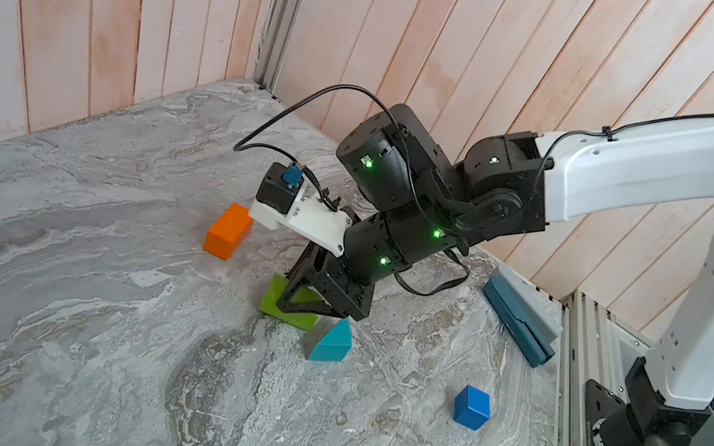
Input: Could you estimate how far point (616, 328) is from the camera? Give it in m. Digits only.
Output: 0.76
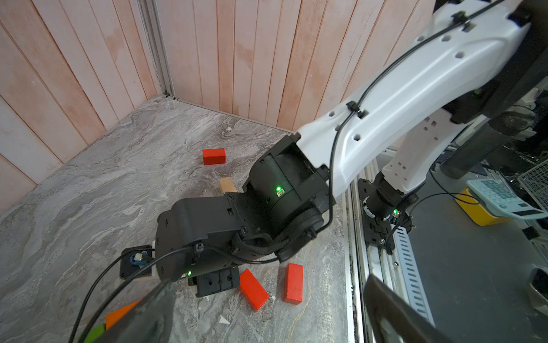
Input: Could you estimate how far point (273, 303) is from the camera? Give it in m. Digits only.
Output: 0.35
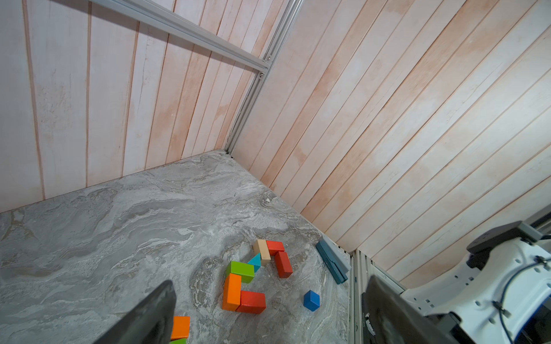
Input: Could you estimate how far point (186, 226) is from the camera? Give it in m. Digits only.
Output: 0.49
